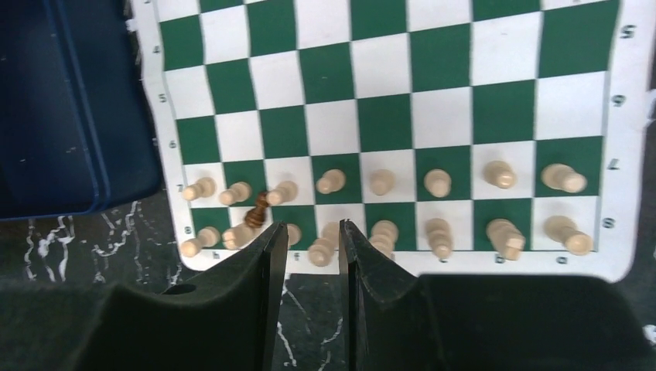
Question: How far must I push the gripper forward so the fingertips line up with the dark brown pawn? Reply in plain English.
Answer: The fingertips would draw level with the dark brown pawn after a forward move of 67mm.

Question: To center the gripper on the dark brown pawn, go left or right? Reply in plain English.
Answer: The lateral correction needed for the dark brown pawn is to the left.

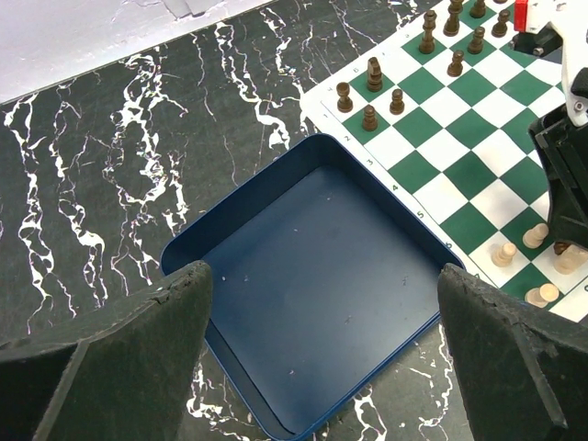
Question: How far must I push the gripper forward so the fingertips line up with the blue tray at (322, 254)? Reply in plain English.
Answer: The fingertips would draw level with the blue tray after a forward move of 128mm.

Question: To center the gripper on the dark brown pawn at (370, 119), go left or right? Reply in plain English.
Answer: The lateral correction needed for the dark brown pawn at (370, 119) is to the right.

